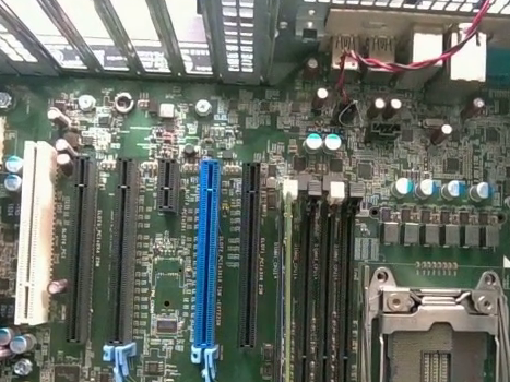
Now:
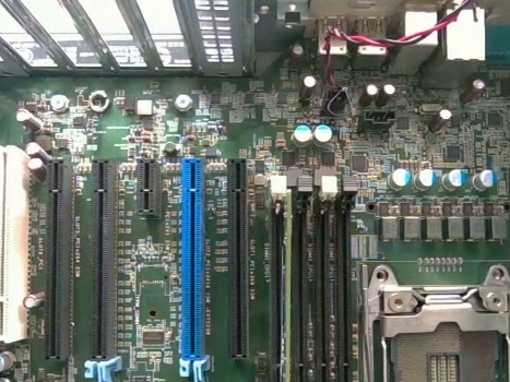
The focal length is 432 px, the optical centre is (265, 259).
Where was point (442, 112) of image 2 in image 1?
[444, 127]
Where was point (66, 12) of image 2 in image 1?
[101, 18]
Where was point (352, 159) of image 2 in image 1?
[358, 167]
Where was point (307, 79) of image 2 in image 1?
[320, 90]
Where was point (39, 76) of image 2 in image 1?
[68, 77]
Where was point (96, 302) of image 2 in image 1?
[115, 291]
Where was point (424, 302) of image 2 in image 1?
[420, 303]
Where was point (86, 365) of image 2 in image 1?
[104, 348]
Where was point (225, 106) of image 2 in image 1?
[242, 112]
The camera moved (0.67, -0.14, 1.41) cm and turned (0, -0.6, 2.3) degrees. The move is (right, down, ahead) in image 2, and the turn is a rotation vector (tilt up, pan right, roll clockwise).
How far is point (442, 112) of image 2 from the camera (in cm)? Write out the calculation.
In image 1: (444, 127)
Lens distortion: small
Corrected for the turn = (444, 127) rotated by (0, 0.6, -2.3) degrees = (444, 119)
Disparity in y = 119 - 112 = 7 px, too small to triangulate
Depth ~ 19.5 cm
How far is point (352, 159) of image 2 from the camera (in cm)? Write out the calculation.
In image 1: (358, 167)
Lens distortion: small
Corrected for the turn = (358, 167) rotated by (0, 0.6, -2.3) degrees = (359, 163)
Disparity in x = 359 - 352 = 7 px, too small to triangulate
Depth ~ 20.5 cm
